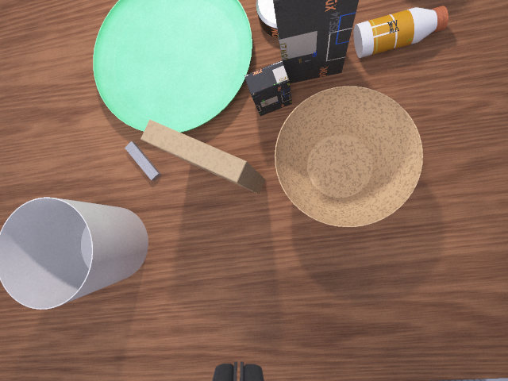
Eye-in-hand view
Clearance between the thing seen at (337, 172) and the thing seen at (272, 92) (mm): 32
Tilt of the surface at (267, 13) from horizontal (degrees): 1
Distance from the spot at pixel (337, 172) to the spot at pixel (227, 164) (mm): 196
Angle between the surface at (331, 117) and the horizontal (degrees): 59
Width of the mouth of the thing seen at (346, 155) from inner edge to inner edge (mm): 171
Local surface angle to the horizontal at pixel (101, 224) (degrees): 88
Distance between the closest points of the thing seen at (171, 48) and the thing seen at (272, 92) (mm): 20
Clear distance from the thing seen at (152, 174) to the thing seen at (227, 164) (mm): 51
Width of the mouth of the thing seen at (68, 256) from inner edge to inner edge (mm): 127
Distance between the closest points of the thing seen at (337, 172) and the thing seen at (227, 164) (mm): 23
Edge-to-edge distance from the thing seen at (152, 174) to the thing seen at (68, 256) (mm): 60
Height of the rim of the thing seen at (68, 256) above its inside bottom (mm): 136
